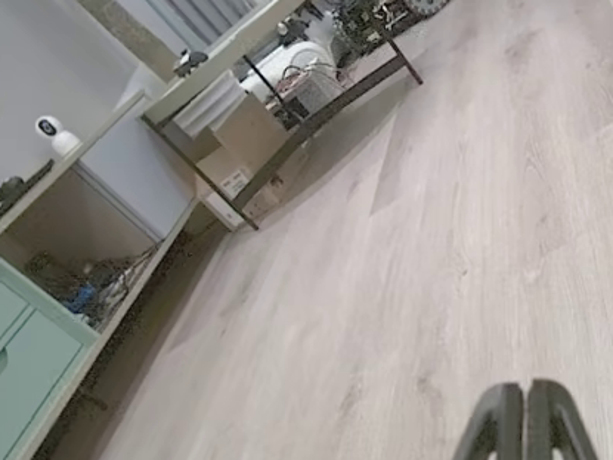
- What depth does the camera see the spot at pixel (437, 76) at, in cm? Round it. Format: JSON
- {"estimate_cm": 236}
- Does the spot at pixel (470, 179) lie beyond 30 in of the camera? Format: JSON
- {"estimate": true}
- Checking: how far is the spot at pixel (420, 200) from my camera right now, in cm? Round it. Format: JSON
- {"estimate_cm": 165}
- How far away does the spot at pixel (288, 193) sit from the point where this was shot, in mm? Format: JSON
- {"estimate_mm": 2540}
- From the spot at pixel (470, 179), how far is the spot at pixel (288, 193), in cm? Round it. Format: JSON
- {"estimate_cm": 107}
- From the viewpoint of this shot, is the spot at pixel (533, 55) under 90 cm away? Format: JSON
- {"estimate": false}
